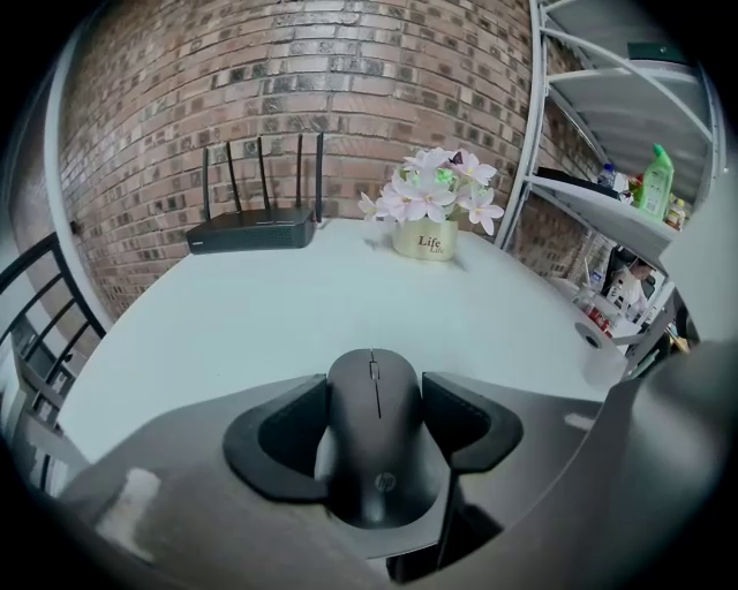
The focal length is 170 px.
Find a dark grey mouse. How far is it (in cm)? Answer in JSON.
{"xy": [385, 408], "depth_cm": 8.0}
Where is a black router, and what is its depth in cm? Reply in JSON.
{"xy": [270, 228], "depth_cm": 26.6}
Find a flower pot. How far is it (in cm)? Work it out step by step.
Pixel: (423, 239)
Opposite edges: (393, 234), (455, 242)
Size in pixels = √((455 − 393)² + (242 − 234)²) = 63 px
Actual size ≈ 11.4 cm
Depth = focal length × actual size ÷ size in pixels = 170 × 11.4 ÷ 63 = 30.8 cm
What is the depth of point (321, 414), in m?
0.076
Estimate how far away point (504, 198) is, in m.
0.528
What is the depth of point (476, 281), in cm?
26.6
